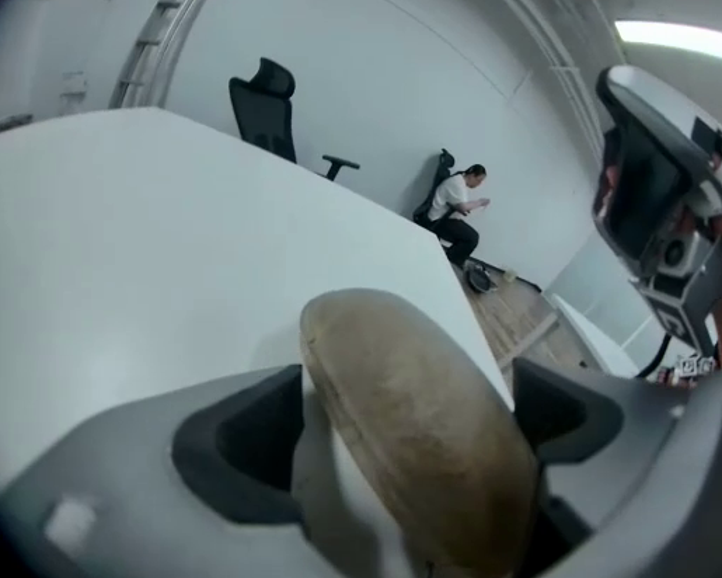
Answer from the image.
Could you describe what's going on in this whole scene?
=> A gripper is in the foreground over a large white table, with a rounded brownish object between its jaws. Beyond the table, a person sits on an office chair near a plain wall, with another empty office chair nearby. A ladder leans at the upper left, and a bright ceiling light shows at the upper right.
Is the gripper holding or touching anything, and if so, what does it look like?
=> It has a rounded, elongated tan-brown object with a worn-looking surface between its jaws.
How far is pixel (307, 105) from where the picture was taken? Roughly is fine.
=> 1.41 meters
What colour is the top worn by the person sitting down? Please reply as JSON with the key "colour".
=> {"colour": "white"}
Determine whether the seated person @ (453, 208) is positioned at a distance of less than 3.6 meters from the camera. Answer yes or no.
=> Yes
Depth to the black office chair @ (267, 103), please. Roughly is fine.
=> 0.82 meters
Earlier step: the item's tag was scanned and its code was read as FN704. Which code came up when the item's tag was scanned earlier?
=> The code was FN704.
